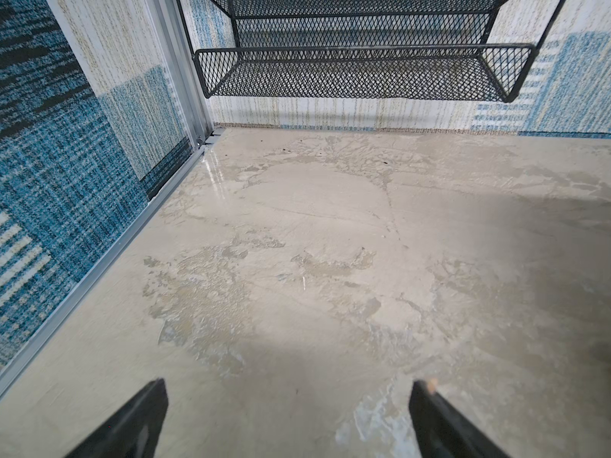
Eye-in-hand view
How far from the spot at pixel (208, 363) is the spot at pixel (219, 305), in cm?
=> Approximately 4.1 cm.
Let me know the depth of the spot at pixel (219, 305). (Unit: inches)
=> 8.0 in.
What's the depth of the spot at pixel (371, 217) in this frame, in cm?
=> Somewhere near 26.5 cm.
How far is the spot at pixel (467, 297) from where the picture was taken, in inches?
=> About 8.1 in from the camera.
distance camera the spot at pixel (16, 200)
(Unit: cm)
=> Roughly 21.6 cm.
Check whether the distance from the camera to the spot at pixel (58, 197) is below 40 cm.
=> Yes.
